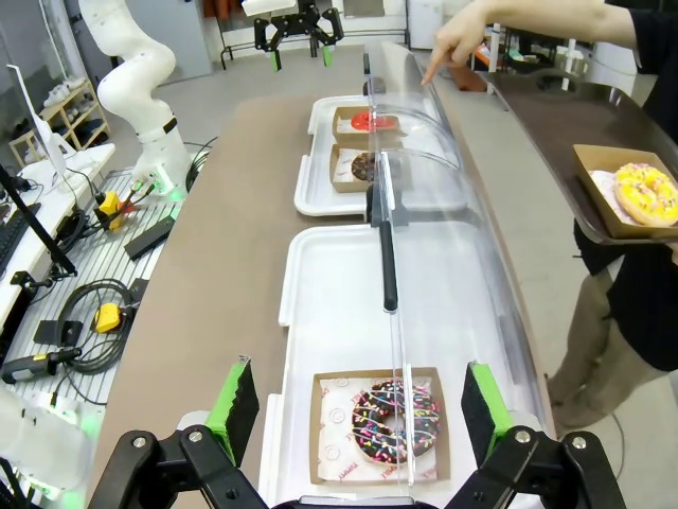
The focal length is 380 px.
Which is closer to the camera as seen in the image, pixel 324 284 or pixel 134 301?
pixel 324 284

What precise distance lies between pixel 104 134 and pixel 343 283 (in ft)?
12.191

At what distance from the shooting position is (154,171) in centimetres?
94.6

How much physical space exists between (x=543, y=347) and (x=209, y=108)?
10.403 feet

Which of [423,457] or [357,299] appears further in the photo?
[357,299]

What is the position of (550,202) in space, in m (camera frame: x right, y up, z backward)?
(1.186, 0.346, -1.927)

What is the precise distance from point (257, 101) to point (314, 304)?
2.485 feet

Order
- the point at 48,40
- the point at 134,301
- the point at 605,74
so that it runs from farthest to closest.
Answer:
the point at 48,40 > the point at 605,74 > the point at 134,301

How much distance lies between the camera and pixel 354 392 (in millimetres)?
436

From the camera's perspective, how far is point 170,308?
0.562 meters

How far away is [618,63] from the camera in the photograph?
205.0 centimetres

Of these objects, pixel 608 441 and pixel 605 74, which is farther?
pixel 605 74

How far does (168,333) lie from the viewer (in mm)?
530

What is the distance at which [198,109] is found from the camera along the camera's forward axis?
314.5 cm

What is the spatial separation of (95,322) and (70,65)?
378.2 cm

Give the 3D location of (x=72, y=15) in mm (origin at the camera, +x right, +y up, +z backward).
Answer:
(-2805, 2595, -2665)

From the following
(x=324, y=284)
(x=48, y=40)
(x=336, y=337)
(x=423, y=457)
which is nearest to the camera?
(x=423, y=457)

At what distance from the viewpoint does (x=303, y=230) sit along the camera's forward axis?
0.648 m

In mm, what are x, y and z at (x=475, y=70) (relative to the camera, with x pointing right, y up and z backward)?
(1269, 1815, -3148)

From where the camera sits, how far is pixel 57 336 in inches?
26.84

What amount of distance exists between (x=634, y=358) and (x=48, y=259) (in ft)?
4.939

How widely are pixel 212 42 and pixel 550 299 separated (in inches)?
165.19

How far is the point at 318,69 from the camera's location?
3.468 meters
